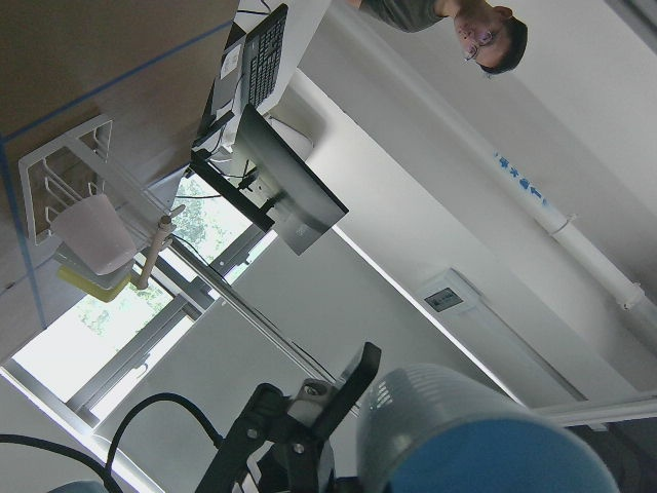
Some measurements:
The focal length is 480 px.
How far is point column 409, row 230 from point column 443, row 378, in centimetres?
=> 251.6 cm
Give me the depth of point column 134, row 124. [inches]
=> 29.5 in
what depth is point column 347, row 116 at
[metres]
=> 2.366 m
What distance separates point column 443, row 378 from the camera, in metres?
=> 0.186 m
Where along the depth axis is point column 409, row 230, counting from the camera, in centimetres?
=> 266.4 cm
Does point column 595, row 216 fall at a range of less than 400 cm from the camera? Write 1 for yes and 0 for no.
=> 1
